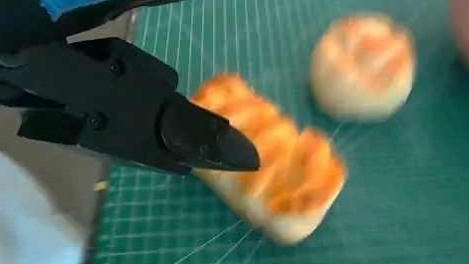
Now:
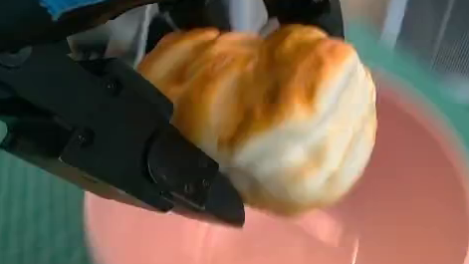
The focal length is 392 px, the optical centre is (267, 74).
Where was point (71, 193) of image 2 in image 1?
out of view
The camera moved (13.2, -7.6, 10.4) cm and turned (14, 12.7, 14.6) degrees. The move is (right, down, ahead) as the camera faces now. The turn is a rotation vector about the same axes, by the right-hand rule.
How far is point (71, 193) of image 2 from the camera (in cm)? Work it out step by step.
Match in image 1: out of view, so can't triangulate
Depth by eye ≈ 28.9 cm
